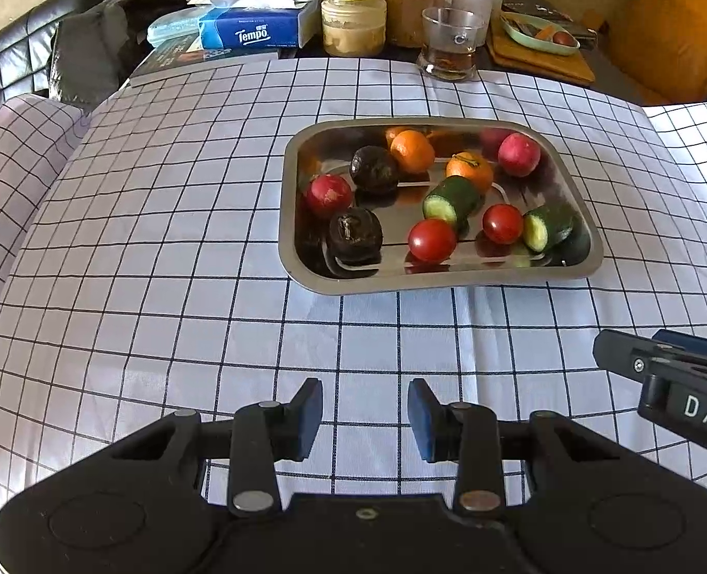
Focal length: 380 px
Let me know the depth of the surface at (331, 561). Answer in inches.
1.8 in
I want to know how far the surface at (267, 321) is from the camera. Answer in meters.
0.275 m
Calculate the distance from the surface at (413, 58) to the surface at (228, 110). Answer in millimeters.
264 mm
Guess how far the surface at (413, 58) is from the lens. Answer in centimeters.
47.0 cm
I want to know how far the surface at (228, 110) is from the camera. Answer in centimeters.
41.5 cm
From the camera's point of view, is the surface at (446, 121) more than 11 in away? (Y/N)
Y
